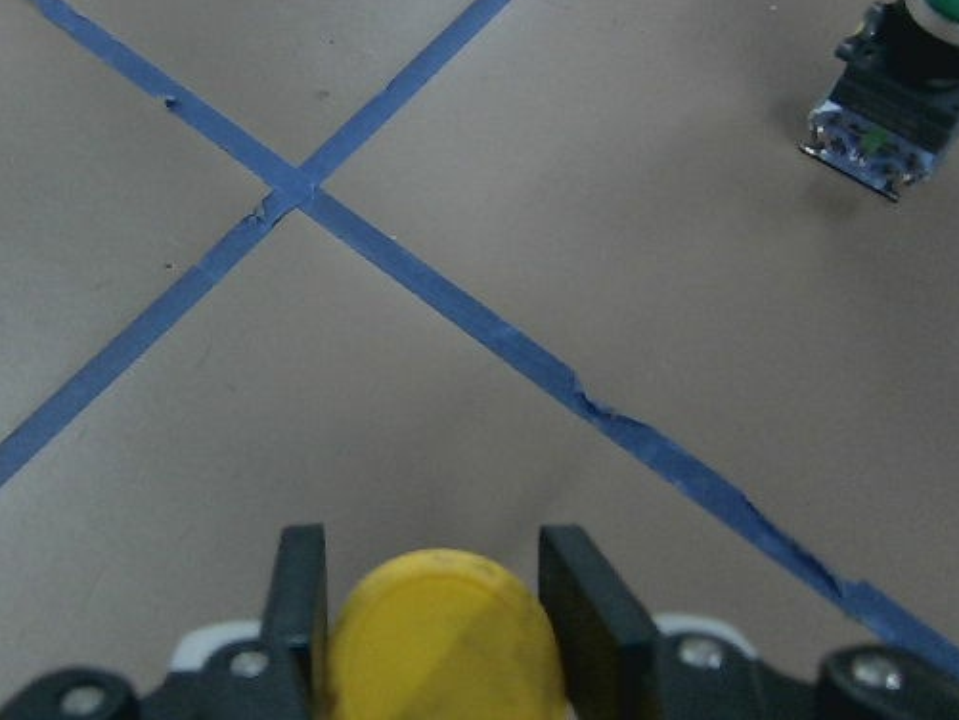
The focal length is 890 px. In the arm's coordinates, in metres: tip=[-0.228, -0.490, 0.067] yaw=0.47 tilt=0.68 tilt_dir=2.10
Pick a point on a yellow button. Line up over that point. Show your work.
Yellow button: at (443, 644)
Going straight down, the gripper lands at: (434, 581)
Gap right in the image ≈ 0.001 m
Gap up in the image ≈ -0.014 m
Image right, in the arm's axes = (cos(yaw), sin(yaw)) = (cos(0.47), sin(0.47)) = (0.892, 0.453)
Image up, in the arm's axes = (-sin(yaw), cos(yaw)) = (-0.453, 0.892)
Move = gap right × image right + gap up × image up = 0.001 × (0.892, 0.453) + (-0.014) × (-0.453, 0.892) = (0.007, -0.012) m
Goal = tip + move = (-0.228, -0.490) + (0.007, -0.012) = (-0.221, -0.502) m
Distance to move = √(0.007² + (-0.012)²) = 0.014 m
Lined up before moving (within 0.02 m)? 0.014 < 0.02, so yes
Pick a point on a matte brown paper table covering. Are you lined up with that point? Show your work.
Matte brown paper table covering: at (136, 33)
Going straight down, the gripper lands at: (434, 581)
Gap right in the image ≈ -0.096 m
Gap up in the image ≈ 0.208 m
Image right, in the arm's axes = (cos(yaw), sin(yaw)) = (cos(0.47), sin(0.47)) = (0.892, 0.453)
Image up, in the arm's axes = (-sin(yaw), cos(yaw)) = (-0.453, 0.892)
Move = gap right × image right + gap up × image up = -0.096 × (0.892, 0.453) + 0.208 × (-0.453, 0.892) = (-0.180, 0.142) m
Goal = tip + move = (-0.228, -0.490) + (-0.180, 0.142) = (-0.408, -0.348) m
Distance to move = √((-0.180)² + 0.142²) = 0.229 m
Lined up (within 0.02 m)? 0.229 ≥ 0.02, so no
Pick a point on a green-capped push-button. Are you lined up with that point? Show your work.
Green-capped push-button: at (902, 69)
Going straight down, the gripper lands at: (434, 581)
Gap right in the image ≈ 0.132 m
Gap up in the image ≈ 0.129 m
Image right, in the arm's axes = (cos(yaw), sin(yaw)) = (cos(0.47), sin(0.47)) = (0.892, 0.453)
Image up, in the arm's axes = (-sin(yaw), cos(yaw)) = (-0.453, 0.892)
Move = gap right × image right + gap up × image up = 0.132 × (0.892, 0.453) + 0.129 × (-0.453, 0.892) = (0.059, 0.175) m
Goal = tip + move = (-0.228, -0.490) + (0.059, 0.175) = (-0.169, -0.315) m
Distance to move = √(0.059² + 0.175²) = 0.185 m
Lined up (within 0.02 m)? 0.185 ≥ 0.02, so no
